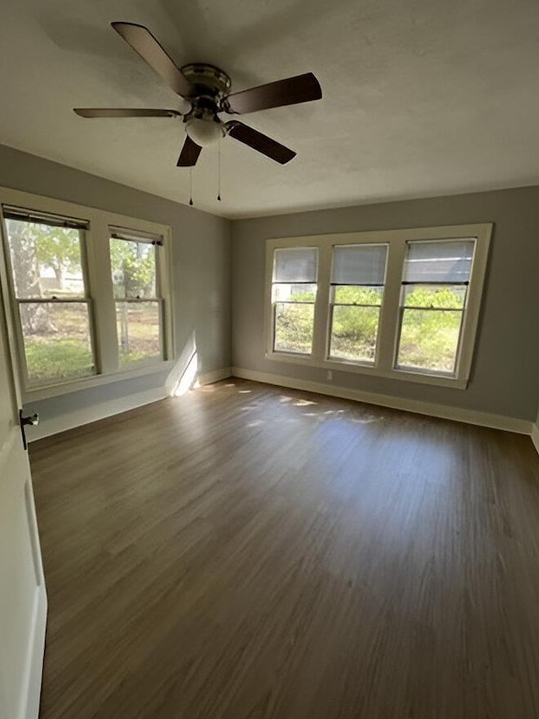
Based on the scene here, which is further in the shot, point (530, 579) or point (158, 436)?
point (158, 436)

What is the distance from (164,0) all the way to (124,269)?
2.75 meters

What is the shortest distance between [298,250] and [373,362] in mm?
1948

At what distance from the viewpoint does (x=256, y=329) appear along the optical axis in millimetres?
5310

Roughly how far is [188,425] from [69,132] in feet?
9.11

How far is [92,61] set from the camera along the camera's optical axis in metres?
1.69

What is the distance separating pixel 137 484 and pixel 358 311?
3392mm

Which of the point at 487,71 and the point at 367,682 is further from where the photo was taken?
the point at 487,71

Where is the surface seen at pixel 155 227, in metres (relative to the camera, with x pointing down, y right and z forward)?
(-1.60, -1.39, 3.95)

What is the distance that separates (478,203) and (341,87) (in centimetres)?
256

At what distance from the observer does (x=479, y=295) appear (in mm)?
3645

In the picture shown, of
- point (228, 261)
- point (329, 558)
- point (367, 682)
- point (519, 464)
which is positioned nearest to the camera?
point (367, 682)

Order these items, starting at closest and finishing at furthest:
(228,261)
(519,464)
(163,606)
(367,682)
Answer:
1. (367,682)
2. (163,606)
3. (519,464)
4. (228,261)

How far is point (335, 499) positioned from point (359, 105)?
103 inches

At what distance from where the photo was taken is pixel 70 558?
1.80 meters

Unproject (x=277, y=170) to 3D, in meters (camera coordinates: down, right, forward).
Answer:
(-1.78, 0.07, 3.06)

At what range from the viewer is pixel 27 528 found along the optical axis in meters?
1.30

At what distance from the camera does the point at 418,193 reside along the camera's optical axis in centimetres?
368

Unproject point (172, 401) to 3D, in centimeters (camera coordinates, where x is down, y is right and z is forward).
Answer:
(57, -131, 440)

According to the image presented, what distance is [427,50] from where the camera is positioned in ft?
5.09

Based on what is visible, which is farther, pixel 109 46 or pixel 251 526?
pixel 251 526

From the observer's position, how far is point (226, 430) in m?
3.50

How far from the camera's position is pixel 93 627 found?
1.44 m
